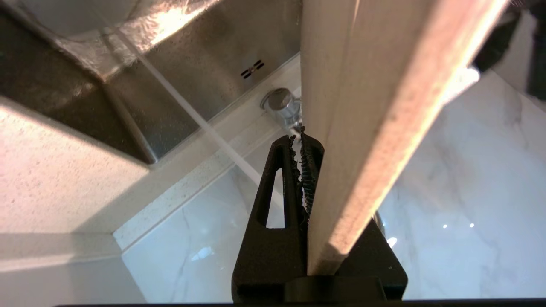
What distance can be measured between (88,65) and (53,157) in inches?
9.32

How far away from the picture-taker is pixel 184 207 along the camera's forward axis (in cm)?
55.2

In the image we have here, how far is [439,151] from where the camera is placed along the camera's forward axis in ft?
1.703

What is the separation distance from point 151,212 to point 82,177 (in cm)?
20.5

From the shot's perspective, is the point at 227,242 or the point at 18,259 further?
the point at 227,242

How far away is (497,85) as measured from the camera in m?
0.542

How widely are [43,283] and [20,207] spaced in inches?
4.16

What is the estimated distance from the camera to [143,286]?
0.516 metres

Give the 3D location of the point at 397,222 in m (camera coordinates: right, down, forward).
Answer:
(0.225, 0.122, 0.494)

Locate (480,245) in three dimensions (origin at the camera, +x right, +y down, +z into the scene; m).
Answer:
(0.363, 0.159, 0.476)

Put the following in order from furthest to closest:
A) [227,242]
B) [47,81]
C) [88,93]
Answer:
1. [227,242]
2. [88,93]
3. [47,81]

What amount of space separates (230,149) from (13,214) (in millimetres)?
323

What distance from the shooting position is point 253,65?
516 millimetres

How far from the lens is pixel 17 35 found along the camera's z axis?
13.60 inches

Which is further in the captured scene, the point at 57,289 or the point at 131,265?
the point at 131,265

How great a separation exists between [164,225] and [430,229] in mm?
499

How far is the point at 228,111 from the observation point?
0.505 m

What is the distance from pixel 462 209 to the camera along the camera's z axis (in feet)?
1.607

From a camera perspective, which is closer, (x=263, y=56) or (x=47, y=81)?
(x=47, y=81)

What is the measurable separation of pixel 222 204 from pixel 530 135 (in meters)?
0.602

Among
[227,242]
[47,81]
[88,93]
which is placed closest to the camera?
[47,81]

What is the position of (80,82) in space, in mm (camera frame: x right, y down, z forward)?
(-304, -114, 430)

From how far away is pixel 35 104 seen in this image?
27.8cm
